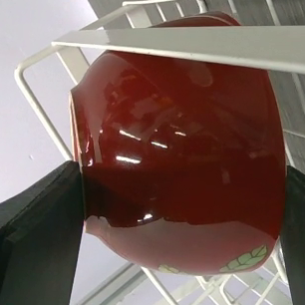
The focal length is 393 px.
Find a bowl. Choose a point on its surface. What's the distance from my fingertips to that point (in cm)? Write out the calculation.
Where the fingertips would meet: pixel (181, 171), depth: about 14.9 cm
Bowl: pixel (179, 142), depth: about 12.3 cm
Ahead = object depth - fingertip depth = 12.3 - 14.9 = -2.6 cm
Right of the fingertips: about 0.0 cm
Down from the fingertips: about -1.2 cm
Straight-line distance = sqrt(ahead^2 + right^2 + down^2) = sqrt((-2.6)^2 + 0.0^2 + (-1.2)^2) = 2.9 cm
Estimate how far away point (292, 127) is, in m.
0.283
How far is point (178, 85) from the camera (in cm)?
12.6
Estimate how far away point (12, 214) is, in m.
0.091
